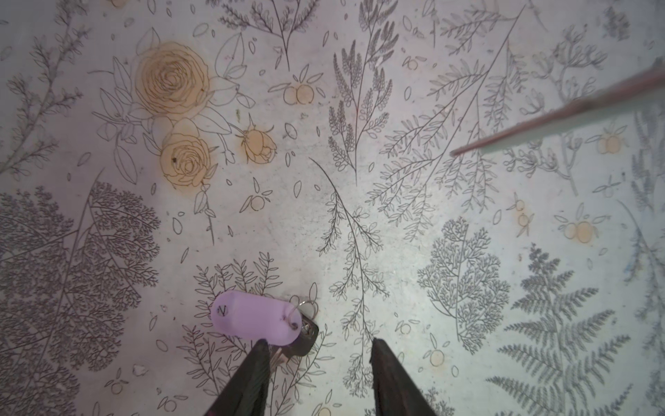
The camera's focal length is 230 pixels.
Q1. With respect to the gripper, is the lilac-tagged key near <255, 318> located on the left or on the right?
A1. Left.

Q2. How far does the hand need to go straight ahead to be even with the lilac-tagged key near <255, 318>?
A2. 1.2 inches.

